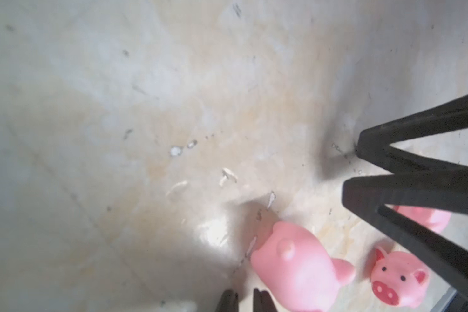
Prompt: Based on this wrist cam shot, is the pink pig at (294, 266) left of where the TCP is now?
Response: Nope

